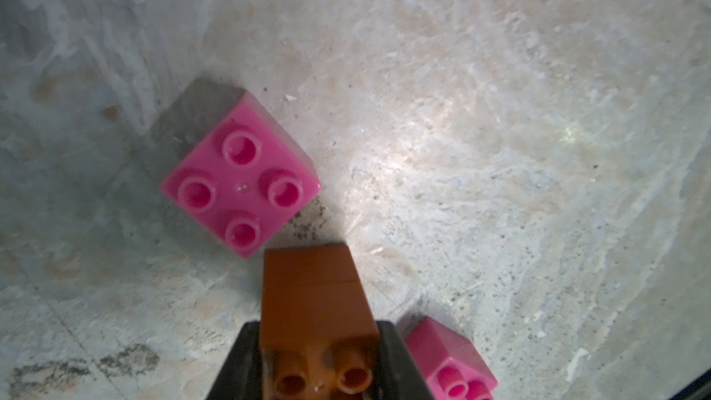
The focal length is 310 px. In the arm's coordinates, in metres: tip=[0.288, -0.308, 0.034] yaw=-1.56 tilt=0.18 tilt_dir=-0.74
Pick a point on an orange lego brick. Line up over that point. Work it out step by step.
Orange lego brick: pixel (317, 310)
Going straight down, the gripper lands at: (315, 335)
Gap right in the image ≈ 0.000 m
Gap up in the image ≈ 0.014 m
Image right, in the arm's axes = (cos(yaw), sin(yaw)) = (cos(-1.56), sin(-1.56)) = (0.011, -1.000)
Image up, in the arm's axes = (-sin(yaw), cos(yaw)) = (1.000, 0.011)
Move = gap right * image right + gap up * image up = 0.000 * (0.011, -1.000) + 0.014 * (1.000, 0.011) = (0.014, 0.000) m
Goal = tip + move = (0.288, -0.308) + (0.014, 0.000) = (0.302, -0.308) m
Distance to move = sqrt(0.014^2 + 0.000^2) = 0.014 m
Lined up to begin with (within 0.02 m)? 0.014 < 0.02, so yes
